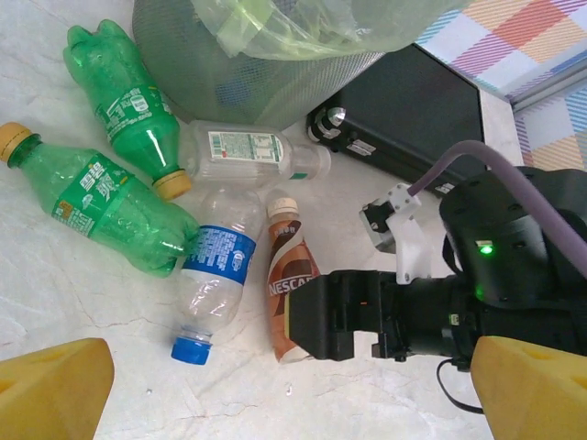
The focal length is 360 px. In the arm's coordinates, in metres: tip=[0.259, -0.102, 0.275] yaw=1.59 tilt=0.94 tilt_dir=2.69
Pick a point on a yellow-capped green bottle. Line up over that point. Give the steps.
Yellow-capped green bottle: pixel (103, 59)
Going straight down, the gripper lands at: (126, 354)
Gap right in the picture ≈ -0.060 m
Gap up in the picture ≈ 0.233 m
Picture right, in the arm's axes = (cos(yaw), sin(yaw)) = (cos(1.59), sin(1.59)) = (-0.019, 1.000)
Picture up, in the arm's axes = (-sin(yaw), cos(yaw)) = (-1.000, -0.019)
Move = gap right × picture right + gap up × picture up = -0.060 × (-0.019, 1.000) + 0.233 × (-1.000, -0.019) = (-0.232, -0.064) m
Target = tip + move = (0.259, -0.102) + (-0.232, -0.064) = (0.027, -0.166) m
Distance to move = √((-0.232)² + (-0.064)²) = 0.241 m
Lined up already (within 0.02 m)? 0.241 ≥ 0.02, so no
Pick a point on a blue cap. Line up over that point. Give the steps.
Blue cap: pixel (188, 350)
Going straight down, the gripper lands at: (126, 354)
Gap right in the picture ≈ 0.041 m
Gap up in the picture ≈ 0.003 m
Picture right, in the arm's axes = (cos(yaw), sin(yaw)) = (cos(1.59), sin(1.59)) = (-0.019, 1.000)
Picture up, in the arm's axes = (-sin(yaw), cos(yaw)) = (-1.000, -0.019)
Move = gap right × picture right + gap up × picture up = 0.041 × (-0.019, 1.000) + 0.003 × (-1.000, -0.019) = (-0.004, 0.041) m
Target = tip + move = (0.259, -0.102) + (-0.004, 0.041) = (0.255, -0.061) m
Distance to move = √((-0.004)² + 0.041²) = 0.041 m
Lined up already (within 0.02 m)? 0.041 ≥ 0.02, so no
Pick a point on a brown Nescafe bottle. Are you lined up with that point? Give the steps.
Brown Nescafe bottle: pixel (292, 268)
Going straight down, the gripper lands at: (126, 354)
Gap right in the picture ≈ 0.129 m
Gap up in the picture ≈ 0.078 m
Picture right, in the arm's axes = (cos(yaw), sin(yaw)) = (cos(1.59), sin(1.59)) = (-0.019, 1.000)
Picture up, in the arm's axes = (-sin(yaw), cos(yaw)) = (-1.000, -0.019)
Move = gap right × picture right + gap up × picture up = 0.129 × (-0.019, 1.000) + 0.078 × (-1.000, -0.019) = (-0.080, 0.128) m
Target = tip + move = (0.259, -0.102) + (-0.080, 0.128) = (0.179, 0.026) m
Distance to move = √((-0.080)² + 0.128²) = 0.151 m
Lined up (within 0.02 m)? 0.151 ≥ 0.02, so no
